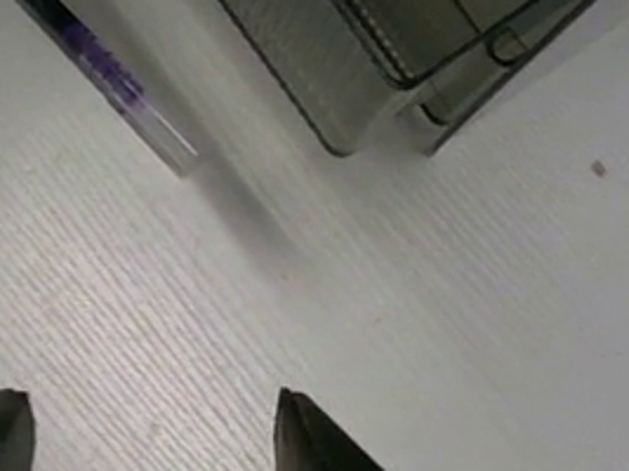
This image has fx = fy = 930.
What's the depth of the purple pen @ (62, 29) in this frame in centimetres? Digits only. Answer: 32.7
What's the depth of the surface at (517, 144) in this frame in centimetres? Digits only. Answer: 37.4
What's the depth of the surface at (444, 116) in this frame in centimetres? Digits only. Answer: 35.2
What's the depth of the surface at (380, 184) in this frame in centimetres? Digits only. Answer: 35.1
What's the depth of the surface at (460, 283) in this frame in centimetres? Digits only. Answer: 34.7
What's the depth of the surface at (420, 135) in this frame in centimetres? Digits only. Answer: 36.2
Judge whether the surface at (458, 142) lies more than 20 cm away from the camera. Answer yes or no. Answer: yes
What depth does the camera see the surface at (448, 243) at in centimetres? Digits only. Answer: 35.1
